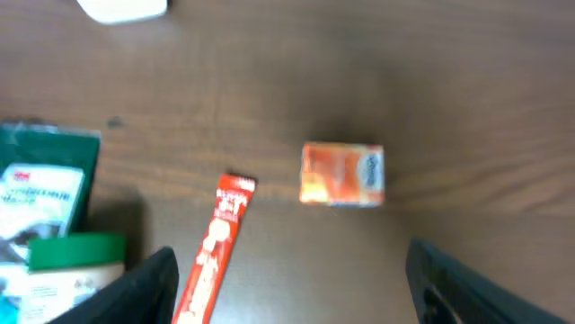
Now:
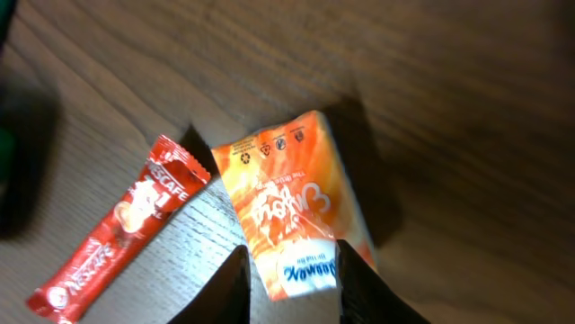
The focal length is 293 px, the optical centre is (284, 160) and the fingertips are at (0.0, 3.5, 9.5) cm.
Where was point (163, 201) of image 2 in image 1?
[236, 210]
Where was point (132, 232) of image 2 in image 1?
[224, 238]
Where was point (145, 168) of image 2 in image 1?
[218, 197]
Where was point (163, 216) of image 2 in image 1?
[238, 220]
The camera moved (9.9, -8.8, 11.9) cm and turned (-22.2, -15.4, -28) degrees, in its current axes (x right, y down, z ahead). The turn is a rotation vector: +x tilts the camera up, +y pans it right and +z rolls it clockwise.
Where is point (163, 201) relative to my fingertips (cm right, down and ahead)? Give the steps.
Match in image 1: (236, 210)
Lens distortion: small
With the camera's turn undone = (236, 210) rotated by (22.2, 15.4, 28) degrees = (323, 89)
Shift in x = 323 - 163 = 160 px
Pixels from centre = 323 - 284 = 39 px
Depth = (focal length * move right - pixels from centre * move ahead) / shift = (293 * 9.9 - 39 * 11.9) / 160 = (2900.7 - 464.1) / 160 = 2436.6 / 160 = 15.2 cm
Right of the camera = (x - centre x) * depth / focal length = (163 - 284) * 15.2 / 293 = -6.3 cm
Down from the camera = (y - centre y) * depth / focal length = (201 - 160) * 15.2 / 293 = 2.1 cm
From the fingertips = (right, down, depth) - fingertips = (-6.3, 2.1, 15.2) - (0.0, 3.5, 9.5) = (-6.3, -1.4, 5.7) cm
Is that point where the fingertips would close? no
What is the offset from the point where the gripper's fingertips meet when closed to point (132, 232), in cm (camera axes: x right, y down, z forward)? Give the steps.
Match in image 1: (224, 238)
Lens distortion: small
With the camera's turn undone = (224, 238) rotated by (22.2, 15.4, 28) degrees = (301, 109)
Shift in x = 301 - 132 = 169 px
Pixels from centre = 301 - 284 = 17 px
Depth = (focal length * move right - pixels from centre * move ahead) / shift = (293 * 9.9 - 17 * 11.9) / 169 = (2900.7 - 202.3) / 169 = 2698.4 / 169 = 16.0 cm
Right of the camera = (x - centre x) * depth / focal length = (132 - 284) * 16.0 / 293 = -8.3 cm
Down from the camera = (y - centre y) * depth / focal length = (232 - 160) * 16.0 / 293 = 3.9 cm
From the fingertips = (right, down, depth) - fingertips = (-8.3, 3.9, 16.0) - (0.0, 3.5, 9.5) = (-8.3, 0.4, 6.5) cm
Is that point where the fingertips would close? no
